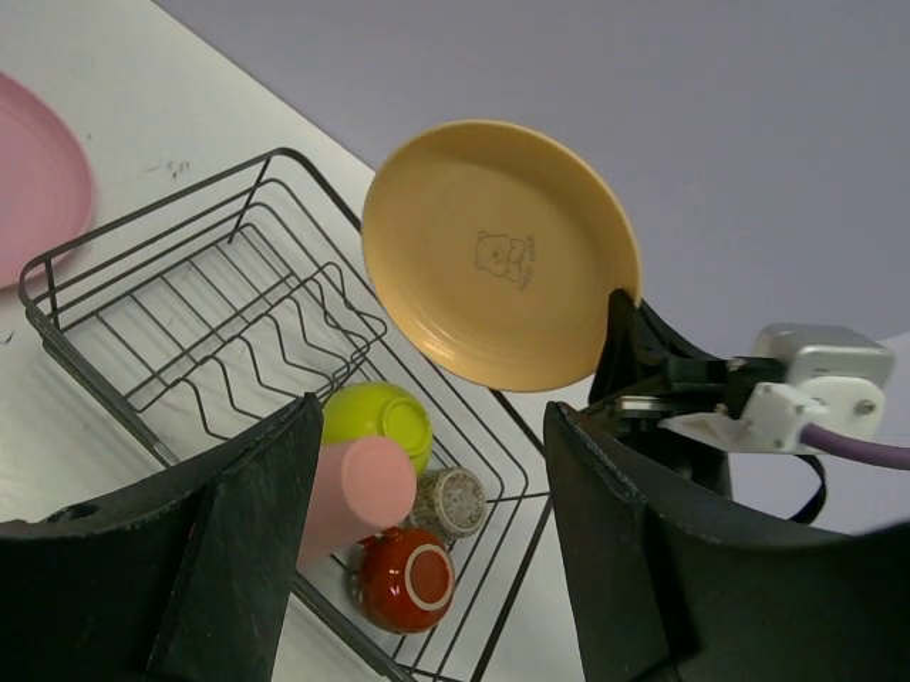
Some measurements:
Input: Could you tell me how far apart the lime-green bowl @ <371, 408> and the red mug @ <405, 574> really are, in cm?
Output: around 13.7 cm
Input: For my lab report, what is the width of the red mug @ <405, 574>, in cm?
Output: around 7.9 cm
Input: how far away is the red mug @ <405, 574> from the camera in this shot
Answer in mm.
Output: around 430 mm
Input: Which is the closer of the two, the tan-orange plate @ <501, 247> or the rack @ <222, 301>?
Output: the tan-orange plate
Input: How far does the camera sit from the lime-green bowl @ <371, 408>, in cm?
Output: around 47.8 cm
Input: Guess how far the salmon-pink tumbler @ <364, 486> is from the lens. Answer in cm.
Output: around 35.1 cm
